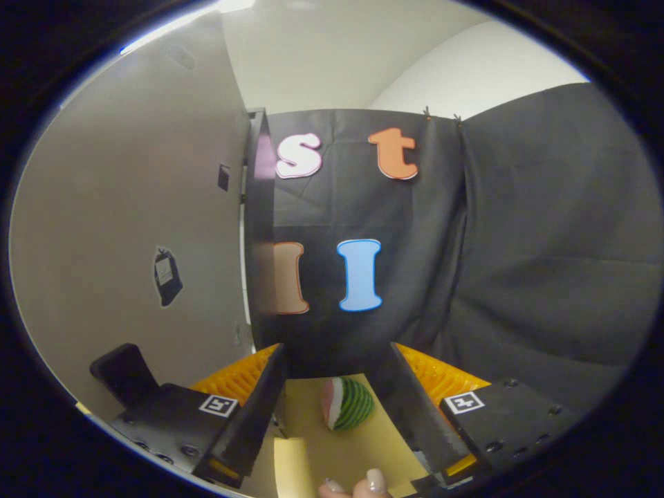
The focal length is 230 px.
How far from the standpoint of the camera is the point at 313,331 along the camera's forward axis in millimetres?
806

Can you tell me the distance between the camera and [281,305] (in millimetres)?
807

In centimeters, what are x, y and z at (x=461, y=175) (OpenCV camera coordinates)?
(48.2, -32.5, 71.2)

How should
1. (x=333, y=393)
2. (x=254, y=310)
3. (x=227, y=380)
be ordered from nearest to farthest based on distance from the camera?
(x=227, y=380), (x=254, y=310), (x=333, y=393)

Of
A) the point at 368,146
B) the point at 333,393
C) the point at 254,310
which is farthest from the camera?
the point at 368,146

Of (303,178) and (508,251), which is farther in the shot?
(303,178)

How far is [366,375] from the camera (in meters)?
0.813

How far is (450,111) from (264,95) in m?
1.577

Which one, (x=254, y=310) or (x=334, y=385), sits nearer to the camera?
(x=254, y=310)

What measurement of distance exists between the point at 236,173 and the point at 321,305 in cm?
62.3

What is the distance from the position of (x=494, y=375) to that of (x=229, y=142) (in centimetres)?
98.9

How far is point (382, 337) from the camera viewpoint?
0.785 m

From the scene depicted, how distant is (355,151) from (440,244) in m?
0.489

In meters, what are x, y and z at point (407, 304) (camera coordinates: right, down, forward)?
(0.270, 0.228, 0.758)

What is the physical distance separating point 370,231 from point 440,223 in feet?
0.825

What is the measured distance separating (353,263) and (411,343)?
448 mm

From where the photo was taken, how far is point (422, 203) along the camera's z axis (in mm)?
749

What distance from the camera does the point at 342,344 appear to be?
80.3cm

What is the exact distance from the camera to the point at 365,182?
759 millimetres

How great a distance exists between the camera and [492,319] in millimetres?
583

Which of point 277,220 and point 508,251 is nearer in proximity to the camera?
point 508,251

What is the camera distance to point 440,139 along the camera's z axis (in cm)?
72.3

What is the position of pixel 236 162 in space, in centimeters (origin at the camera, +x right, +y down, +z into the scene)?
(-14.6, -15.0, 29.9)
